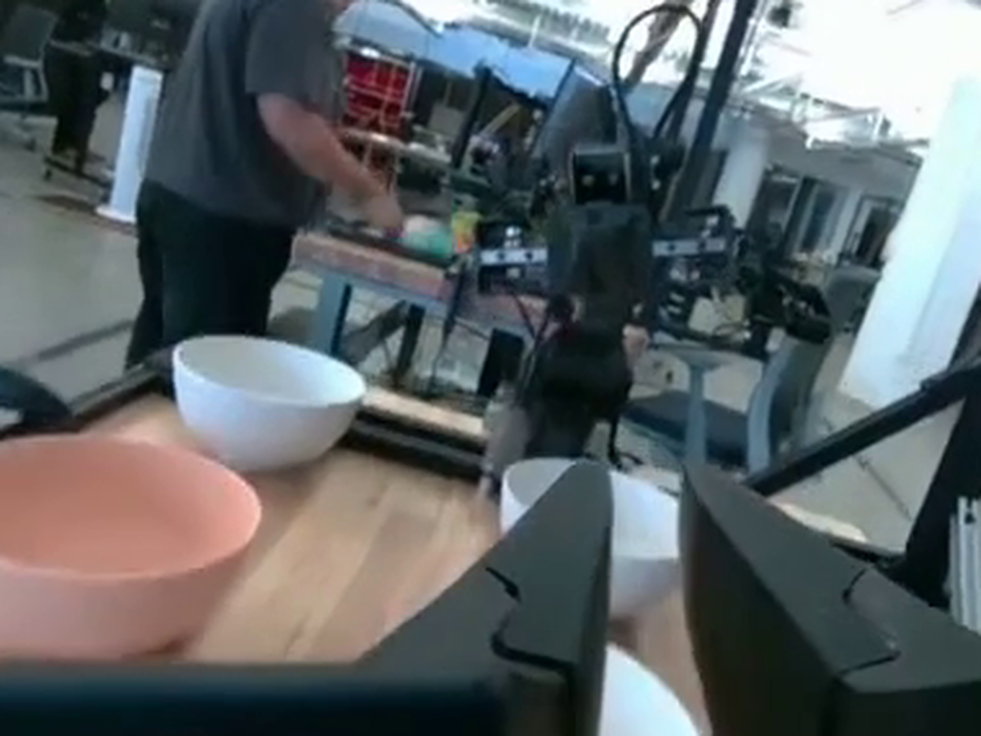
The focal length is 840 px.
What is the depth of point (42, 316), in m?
3.213
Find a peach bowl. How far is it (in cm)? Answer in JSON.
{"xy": [91, 530], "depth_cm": 47.8}
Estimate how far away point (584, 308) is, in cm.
62.3
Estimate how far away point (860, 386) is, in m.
4.443
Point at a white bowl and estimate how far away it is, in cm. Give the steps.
Position in the image: (251, 414)
Edge pixels: (176, 404), (360, 404)
Size in the image = 360 − 176 = 184 px
Physical size ≈ 13.5 cm
Distance = focal length × physical size / size in the image = 840 × 13.5 / 184 = 61.6 cm
